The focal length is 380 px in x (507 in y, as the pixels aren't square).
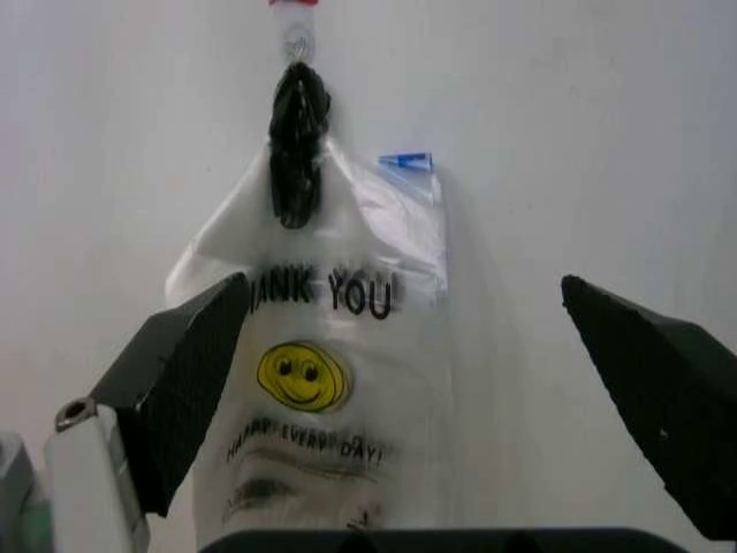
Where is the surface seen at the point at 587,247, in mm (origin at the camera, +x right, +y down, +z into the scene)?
(236, -26, 395)

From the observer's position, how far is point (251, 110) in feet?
1.41

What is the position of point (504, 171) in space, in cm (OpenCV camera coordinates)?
(14.8, -8.6, 39.5)

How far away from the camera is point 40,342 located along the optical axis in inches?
21.08

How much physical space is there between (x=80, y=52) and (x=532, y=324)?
59.0cm

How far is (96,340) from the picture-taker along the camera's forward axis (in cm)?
51.7

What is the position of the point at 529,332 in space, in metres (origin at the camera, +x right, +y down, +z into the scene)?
(0.183, 0.044, 0.417)

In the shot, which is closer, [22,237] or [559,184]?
[559,184]

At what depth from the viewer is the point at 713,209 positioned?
0.37 metres

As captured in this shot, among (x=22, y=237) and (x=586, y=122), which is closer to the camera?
(x=586, y=122)

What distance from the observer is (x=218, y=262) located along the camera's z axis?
0.39 meters

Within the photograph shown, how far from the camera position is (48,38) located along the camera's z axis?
1.491ft

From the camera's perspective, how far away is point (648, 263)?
388 mm

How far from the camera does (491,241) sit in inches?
16.08

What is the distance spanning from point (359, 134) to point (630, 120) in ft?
0.90

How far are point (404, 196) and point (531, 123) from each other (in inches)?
5.59

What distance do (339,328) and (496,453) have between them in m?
0.22

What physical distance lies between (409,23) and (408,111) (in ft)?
0.22

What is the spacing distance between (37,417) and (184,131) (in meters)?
0.42

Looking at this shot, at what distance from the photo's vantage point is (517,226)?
1.318 ft
